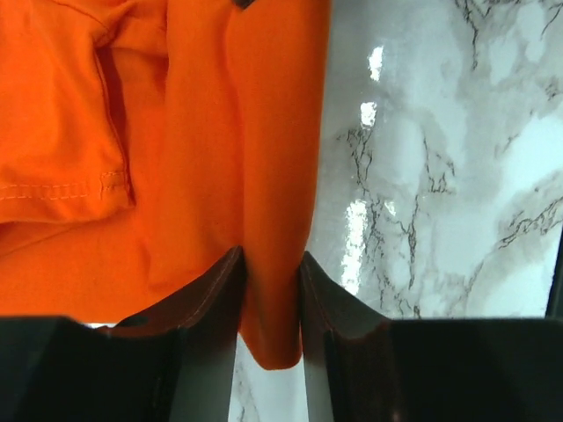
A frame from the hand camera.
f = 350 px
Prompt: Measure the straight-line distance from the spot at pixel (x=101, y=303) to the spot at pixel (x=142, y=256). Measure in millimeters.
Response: ~31 mm

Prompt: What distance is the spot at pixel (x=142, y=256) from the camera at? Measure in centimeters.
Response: Estimated at 16.2 cm.

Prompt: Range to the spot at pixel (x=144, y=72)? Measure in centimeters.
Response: Estimated at 15.0 cm.

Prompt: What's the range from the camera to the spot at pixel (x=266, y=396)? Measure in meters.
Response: I'd say 0.181 m.

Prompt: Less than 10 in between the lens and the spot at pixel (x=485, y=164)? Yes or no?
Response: Yes.

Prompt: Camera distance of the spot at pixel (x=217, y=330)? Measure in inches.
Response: Around 3.5 in.

